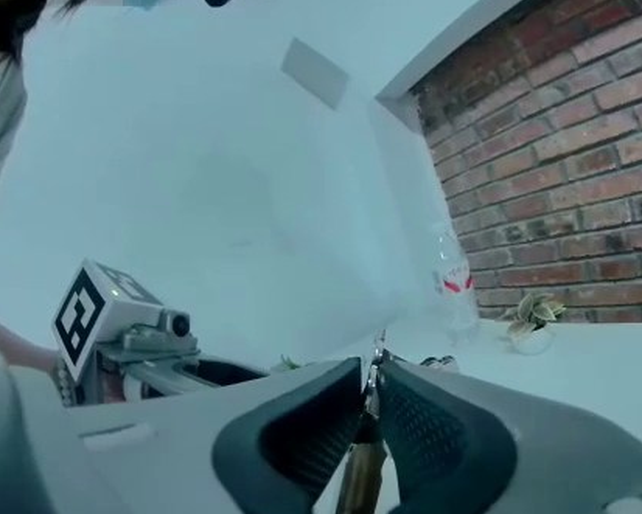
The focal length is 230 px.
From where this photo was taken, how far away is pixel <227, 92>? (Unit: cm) 60.6 centimeters
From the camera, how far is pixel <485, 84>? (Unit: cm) 42.8 centimeters
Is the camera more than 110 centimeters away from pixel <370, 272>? no
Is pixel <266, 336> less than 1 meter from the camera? yes
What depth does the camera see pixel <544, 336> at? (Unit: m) 0.237 meters
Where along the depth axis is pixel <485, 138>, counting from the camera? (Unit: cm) 48.1 centimeters
